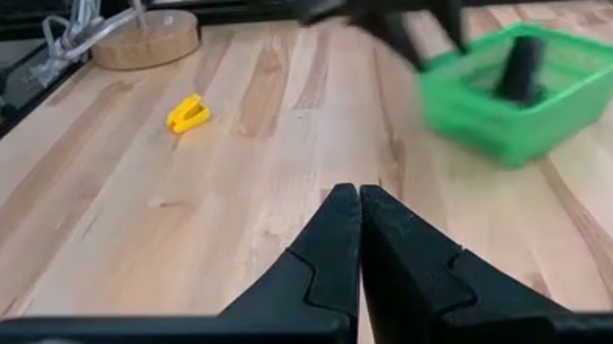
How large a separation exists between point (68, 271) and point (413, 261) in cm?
31.8

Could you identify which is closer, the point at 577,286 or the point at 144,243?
the point at 577,286

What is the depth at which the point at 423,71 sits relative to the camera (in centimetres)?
39.7

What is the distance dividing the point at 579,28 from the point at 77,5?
641mm

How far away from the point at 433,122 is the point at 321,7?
0.14 metres

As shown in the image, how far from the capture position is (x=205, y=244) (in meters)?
0.35

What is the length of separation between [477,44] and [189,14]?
40.8cm

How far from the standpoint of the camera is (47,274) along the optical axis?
33.8 cm

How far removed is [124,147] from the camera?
0.47 m

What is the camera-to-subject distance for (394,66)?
0.56 metres

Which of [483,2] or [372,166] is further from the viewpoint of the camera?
[483,2]

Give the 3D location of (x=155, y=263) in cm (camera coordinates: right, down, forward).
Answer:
(-9.7, 5.8, 33.7)

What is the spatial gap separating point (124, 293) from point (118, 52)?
1.262 feet

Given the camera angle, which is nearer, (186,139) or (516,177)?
(516,177)

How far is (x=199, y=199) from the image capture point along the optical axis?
1.275ft

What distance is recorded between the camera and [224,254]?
13.27 inches

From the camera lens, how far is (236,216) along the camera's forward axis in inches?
14.48

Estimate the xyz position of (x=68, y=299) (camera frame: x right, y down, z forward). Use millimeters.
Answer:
(-144, 76, 318)

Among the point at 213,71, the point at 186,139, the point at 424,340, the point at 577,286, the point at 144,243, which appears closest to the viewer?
the point at 424,340

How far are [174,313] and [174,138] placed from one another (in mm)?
209

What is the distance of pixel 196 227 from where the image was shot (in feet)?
1.19

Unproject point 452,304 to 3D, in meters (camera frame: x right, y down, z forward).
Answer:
(0.018, 0.016, 0.062)

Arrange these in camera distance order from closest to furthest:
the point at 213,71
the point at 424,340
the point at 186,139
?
the point at 424,340
the point at 186,139
the point at 213,71
